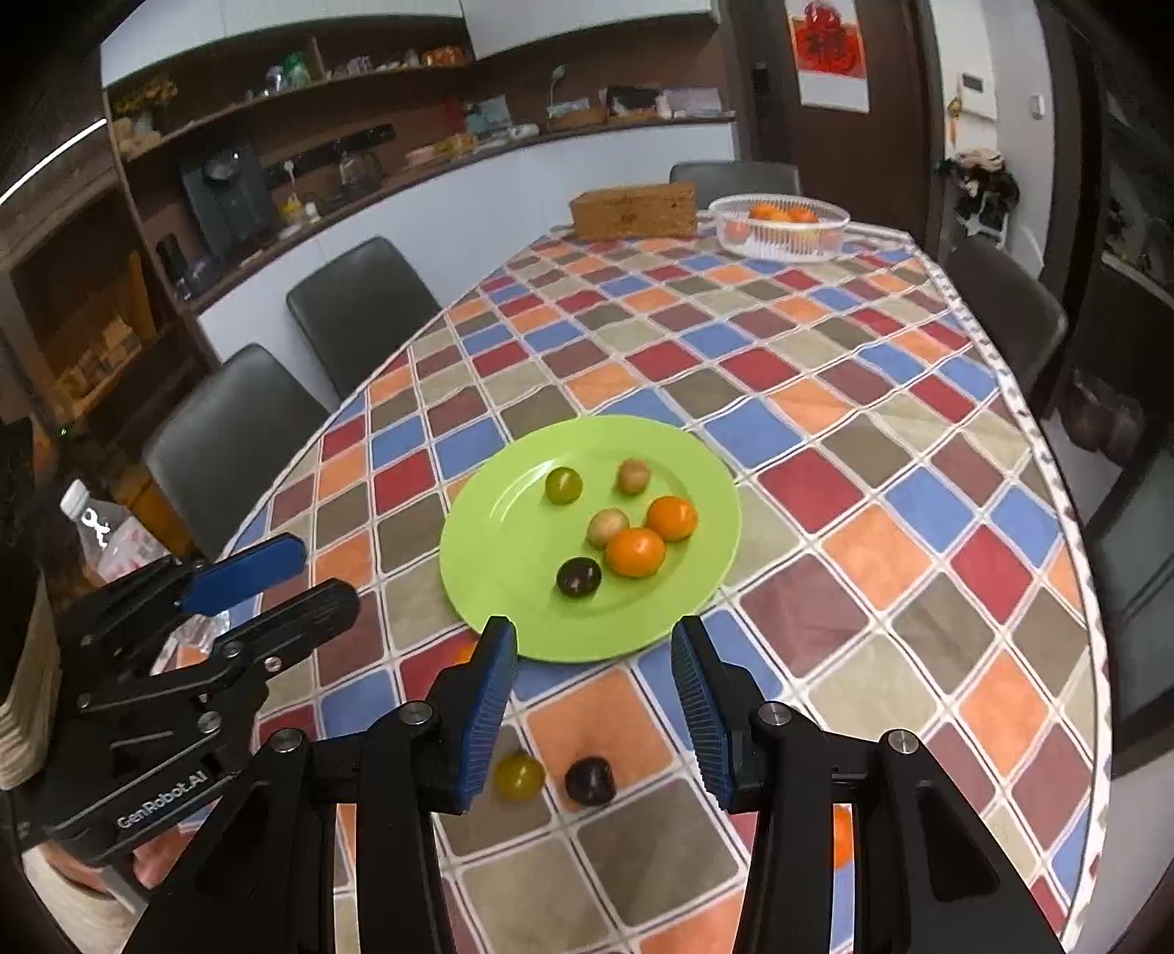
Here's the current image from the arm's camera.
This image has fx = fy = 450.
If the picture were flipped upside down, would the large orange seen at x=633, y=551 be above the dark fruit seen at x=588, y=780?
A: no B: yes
A
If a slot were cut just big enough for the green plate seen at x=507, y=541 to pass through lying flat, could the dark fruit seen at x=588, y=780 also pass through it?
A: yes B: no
A
